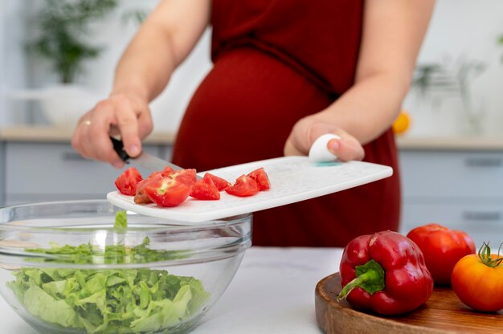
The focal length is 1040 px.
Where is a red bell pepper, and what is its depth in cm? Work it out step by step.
Position in the image: (384, 274)
Opposite edges: (341, 261), (432, 288)
Apparent size = √((432 - 341)² + (288 - 261)²) = 95 px
Real size ≈ 9.3 cm
Depth = focal length · real size / apparent size = 1040 · 9.3 / 95 = 101.8 cm
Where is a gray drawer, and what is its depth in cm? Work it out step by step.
Position in the image: (58, 173)
Opposite edges: (6, 173), (167, 154)
Apparent size = √((167 - 6)² + (173 - 154)²) = 162 px
Real size ≈ 42.9 cm
Depth = focal length · real size / apparent size = 1040 · 42.9 / 162 = 275.4 cm
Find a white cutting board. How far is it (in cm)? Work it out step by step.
Position in the image: (280, 190)
Opposite edges: (112, 202), (391, 169)
Apparent size = √((391 - 112)² + (202 - 169)²) = 281 px
Real size ≈ 28.8 cm
Depth = focal length · real size / apparent size = 1040 · 28.8 / 281 = 106.6 cm
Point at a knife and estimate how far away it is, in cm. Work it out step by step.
Position in the image: (142, 158)
Opposite edges: (113, 148), (182, 169)
Apparent size = √((182 - 113)² + (169 - 148)²) = 72 px
Real size ≈ 9.5 cm
Depth = focal length · real size / apparent size = 1040 · 9.5 / 72 = 137.2 cm
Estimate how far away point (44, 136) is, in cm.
271.8
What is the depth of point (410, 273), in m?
1.007
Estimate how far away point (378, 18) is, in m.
1.554
